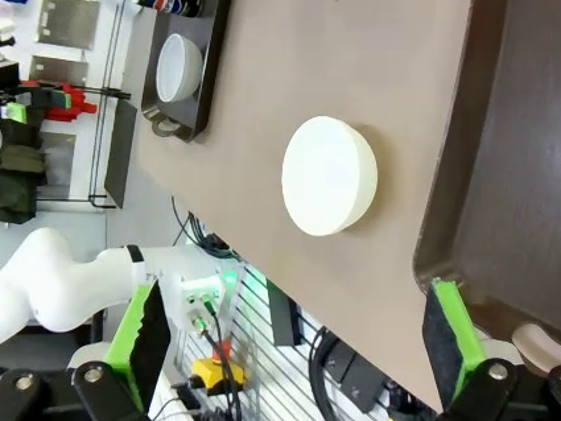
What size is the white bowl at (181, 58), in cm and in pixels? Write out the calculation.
Actual span: about 10.0 cm
Edge pixels: (174, 100), (184, 38)
Apparent span = sqrt((184 - 174)^2 + (100 - 38)^2) = 63 px
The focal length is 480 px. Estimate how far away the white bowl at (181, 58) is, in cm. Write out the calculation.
Distance from the camera = focal length * actual span / apparent span = 480 * 10.0 / 63 = 76.2 cm
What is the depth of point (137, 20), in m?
3.881
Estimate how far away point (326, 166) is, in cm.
45.3
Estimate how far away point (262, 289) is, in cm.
85.3
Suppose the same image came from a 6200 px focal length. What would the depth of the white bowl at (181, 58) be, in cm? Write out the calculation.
Distance from the camera = focal length * actual span / apparent span = 6200 * 10.0 / 63 = 984.1 cm
